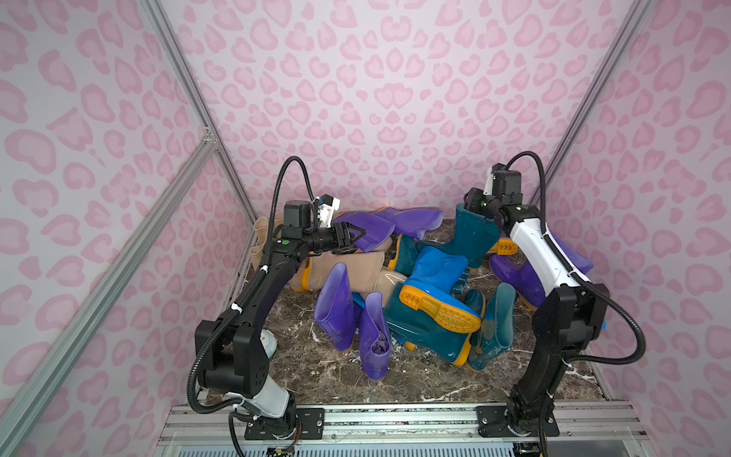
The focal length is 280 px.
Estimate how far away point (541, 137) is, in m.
0.986
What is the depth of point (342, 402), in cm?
79.0
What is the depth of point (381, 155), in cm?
104.6
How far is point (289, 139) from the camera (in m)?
0.989
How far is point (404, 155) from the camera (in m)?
1.047
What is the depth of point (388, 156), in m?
1.051
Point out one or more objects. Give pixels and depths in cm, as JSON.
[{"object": "beige rain boot lying", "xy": [367, 272], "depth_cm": 94.4}, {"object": "small white alarm clock", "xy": [268, 339], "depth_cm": 86.9}, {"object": "purple rain boot", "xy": [338, 317], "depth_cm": 68.1}, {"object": "teal boot behind blue", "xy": [406, 250], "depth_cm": 104.3}, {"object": "teal rain boot upright", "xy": [476, 236], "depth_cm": 102.7}, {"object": "large teal boot yellow sole", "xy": [450, 343], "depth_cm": 81.7}]
